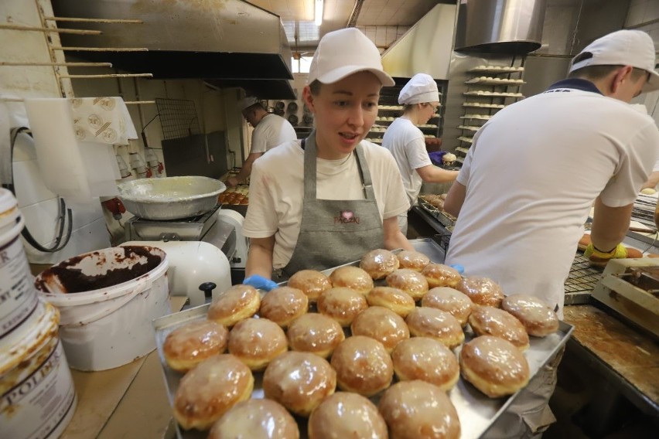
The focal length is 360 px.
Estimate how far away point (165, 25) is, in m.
1.108
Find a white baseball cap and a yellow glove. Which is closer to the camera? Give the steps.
White baseball cap: pixel (346, 57), depth ≈ 73.6 cm
Yellow glove: pixel (604, 256), depth ≈ 105.5 cm
Depths: 73.6 < 105.5
Closer: white baseball cap
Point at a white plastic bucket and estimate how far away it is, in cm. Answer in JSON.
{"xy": [107, 306], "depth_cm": 67.4}
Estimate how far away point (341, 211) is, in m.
0.896
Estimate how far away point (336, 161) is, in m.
0.906
